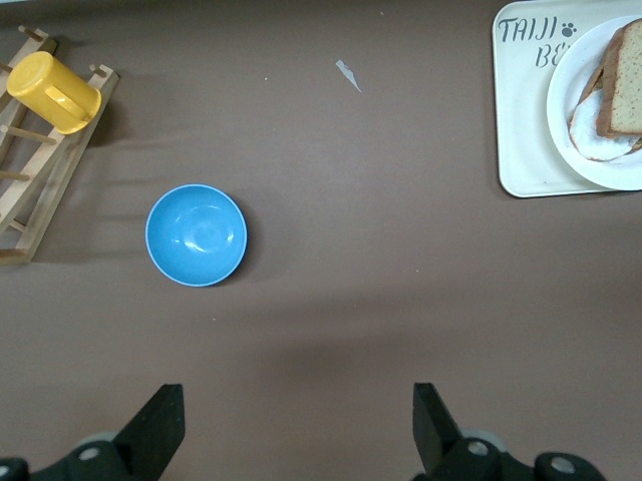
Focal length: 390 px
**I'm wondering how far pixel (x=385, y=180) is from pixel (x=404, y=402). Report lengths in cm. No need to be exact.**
32

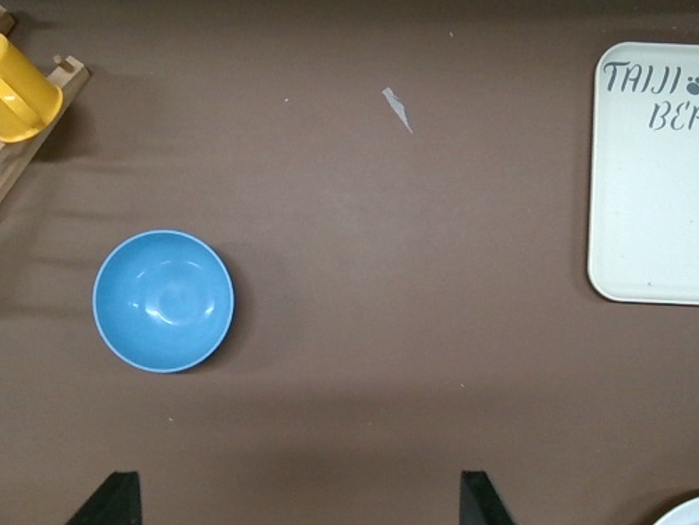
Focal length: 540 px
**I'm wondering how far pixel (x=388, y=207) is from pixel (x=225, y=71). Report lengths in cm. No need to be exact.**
22

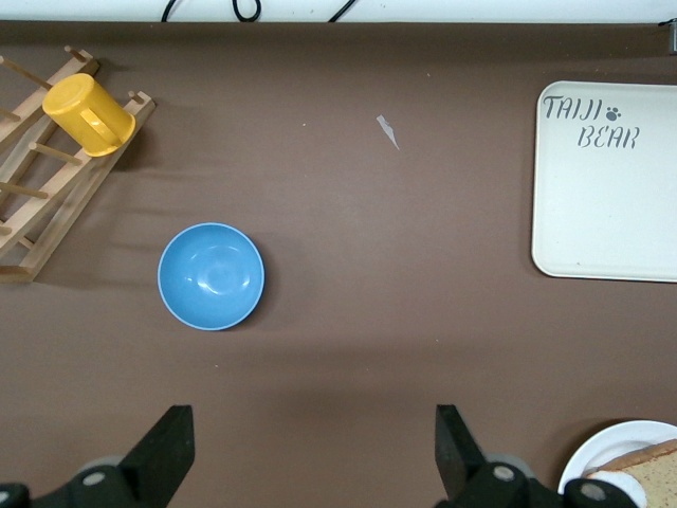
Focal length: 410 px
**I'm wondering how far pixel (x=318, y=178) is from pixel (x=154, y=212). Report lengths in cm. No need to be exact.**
23

